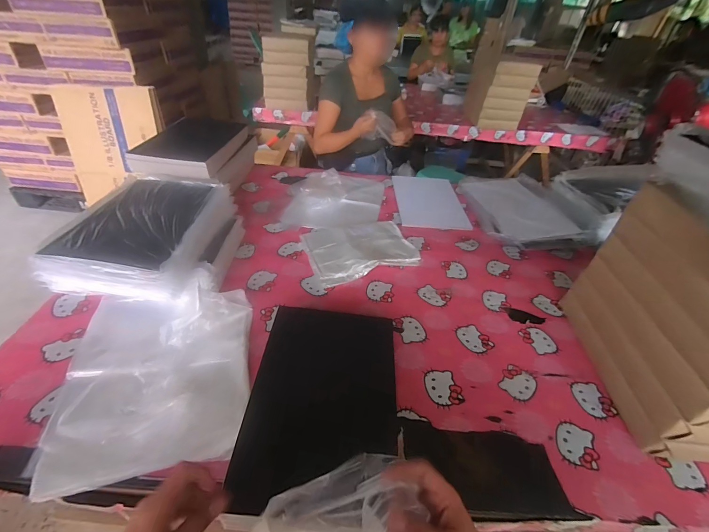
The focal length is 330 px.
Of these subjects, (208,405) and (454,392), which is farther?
(454,392)

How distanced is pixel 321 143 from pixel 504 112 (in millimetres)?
1466

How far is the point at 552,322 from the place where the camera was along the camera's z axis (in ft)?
2.904

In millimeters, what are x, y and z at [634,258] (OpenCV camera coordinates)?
(577, -15, 683)

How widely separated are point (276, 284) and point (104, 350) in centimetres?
40.3

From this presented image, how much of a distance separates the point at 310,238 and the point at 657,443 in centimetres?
94.0

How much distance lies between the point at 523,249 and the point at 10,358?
1.355 m

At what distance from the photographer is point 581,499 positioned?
0.572 meters

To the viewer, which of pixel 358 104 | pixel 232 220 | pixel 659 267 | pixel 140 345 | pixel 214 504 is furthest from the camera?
pixel 358 104

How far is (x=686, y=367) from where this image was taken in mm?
571

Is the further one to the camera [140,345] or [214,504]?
[140,345]

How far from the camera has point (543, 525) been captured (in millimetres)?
567

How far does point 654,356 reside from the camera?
63.2cm

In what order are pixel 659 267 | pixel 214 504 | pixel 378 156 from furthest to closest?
pixel 378 156, pixel 659 267, pixel 214 504

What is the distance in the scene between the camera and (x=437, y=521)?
32.4 cm

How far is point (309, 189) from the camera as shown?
1.298 meters

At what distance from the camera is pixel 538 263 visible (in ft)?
3.624

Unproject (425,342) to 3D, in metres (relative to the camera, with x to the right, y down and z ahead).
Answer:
(0.171, 0.184, 0.798)

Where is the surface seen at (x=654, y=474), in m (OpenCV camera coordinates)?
(0.556, 0.388, 0.617)

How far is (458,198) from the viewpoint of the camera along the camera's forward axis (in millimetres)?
1421

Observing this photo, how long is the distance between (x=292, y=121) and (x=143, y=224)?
5.953ft

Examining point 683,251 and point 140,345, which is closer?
point 683,251

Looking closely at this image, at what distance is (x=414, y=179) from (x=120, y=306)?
1.183 meters
